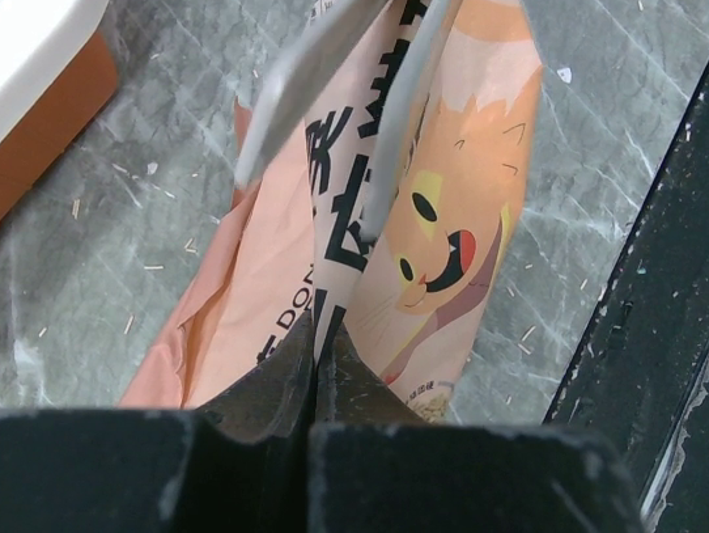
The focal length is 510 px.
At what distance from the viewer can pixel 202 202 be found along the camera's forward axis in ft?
0.926

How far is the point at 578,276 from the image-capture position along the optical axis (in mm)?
287

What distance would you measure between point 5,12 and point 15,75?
0.022 metres

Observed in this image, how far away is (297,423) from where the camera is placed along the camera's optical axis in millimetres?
76

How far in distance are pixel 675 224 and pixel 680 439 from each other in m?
0.117

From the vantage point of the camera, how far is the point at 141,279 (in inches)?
10.86

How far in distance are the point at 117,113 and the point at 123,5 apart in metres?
0.066

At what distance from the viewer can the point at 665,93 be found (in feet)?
0.991

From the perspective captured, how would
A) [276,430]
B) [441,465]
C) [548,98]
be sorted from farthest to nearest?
[548,98] > [276,430] > [441,465]

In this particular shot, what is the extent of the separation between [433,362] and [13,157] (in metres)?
0.215

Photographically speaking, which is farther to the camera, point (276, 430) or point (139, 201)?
point (139, 201)

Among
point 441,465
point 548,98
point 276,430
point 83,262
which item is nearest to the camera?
point 441,465

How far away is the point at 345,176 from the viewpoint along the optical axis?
0.109 metres

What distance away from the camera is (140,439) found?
0.033 metres

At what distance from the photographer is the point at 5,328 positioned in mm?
269

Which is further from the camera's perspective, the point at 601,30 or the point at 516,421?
the point at 601,30

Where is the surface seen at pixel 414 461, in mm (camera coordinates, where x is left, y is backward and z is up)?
(-4, -33, -12)

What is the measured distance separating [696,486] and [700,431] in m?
0.029

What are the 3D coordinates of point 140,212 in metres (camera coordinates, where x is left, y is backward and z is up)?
(0.118, -0.280, 0.030)

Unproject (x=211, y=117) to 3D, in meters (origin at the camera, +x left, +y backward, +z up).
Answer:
(0.081, -0.289, 0.085)

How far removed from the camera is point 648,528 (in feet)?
0.876

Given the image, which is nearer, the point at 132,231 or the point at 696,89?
the point at 132,231

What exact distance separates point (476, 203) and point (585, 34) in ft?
0.602
